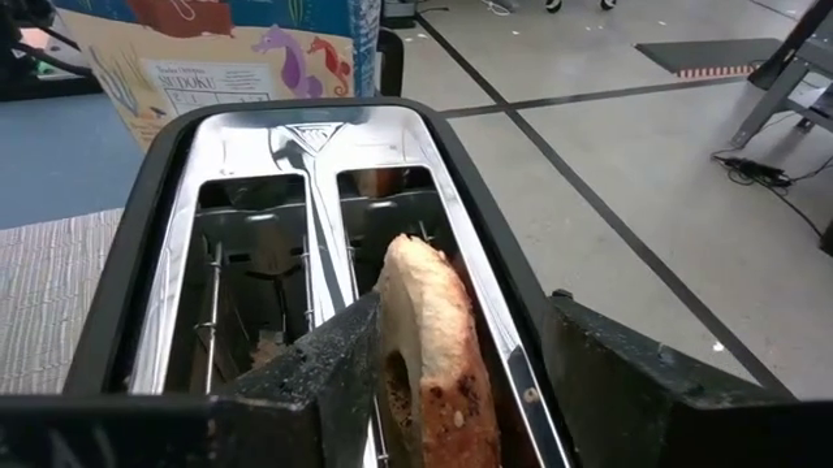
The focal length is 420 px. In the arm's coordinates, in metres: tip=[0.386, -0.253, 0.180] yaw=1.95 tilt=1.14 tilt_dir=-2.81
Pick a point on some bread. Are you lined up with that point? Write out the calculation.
Bread: pixel (435, 395)
Spot straight below the gripper: (459, 307)
Offset right in the image ≈ -0.007 m
Offset up in the image ≈ -0.025 m
Image right, in the arm's axes = (cos(yaw), sin(yaw)) = (cos(1.95), sin(1.95)) = (-0.370, 0.929)
Image up, in the arm's axes = (-sin(yaw), cos(yaw)) = (-0.929, -0.370)
Move = offset right × image right + offset up × image up = -0.007 × (-0.370, 0.929) + (-0.025) × (-0.929, -0.370) = (0.026, 0.003) m
New position = tip + move = (0.386, -0.253) + (0.026, 0.003) = (0.412, -0.250) m
Length of the move = √(0.026² + 0.003²) = 0.026 m
Lined up (within 0.02 m)? 0.026 ≥ 0.02, so no
